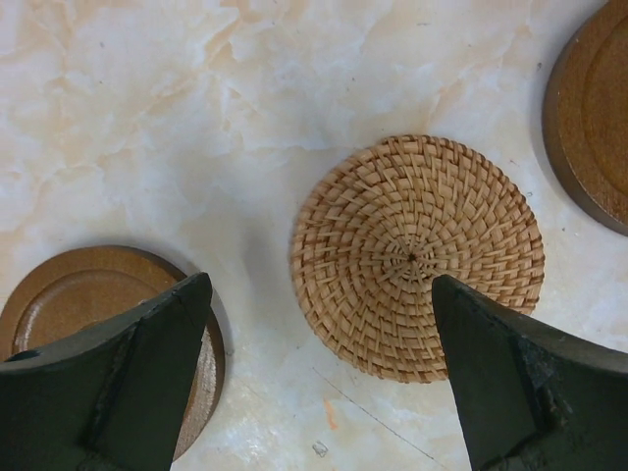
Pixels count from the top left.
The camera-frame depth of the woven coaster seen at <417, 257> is 0.17 meters.
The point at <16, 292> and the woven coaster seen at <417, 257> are 0.19 meters apart.
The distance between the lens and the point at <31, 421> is 0.06 meters.
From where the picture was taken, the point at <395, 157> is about 0.16 meters away.
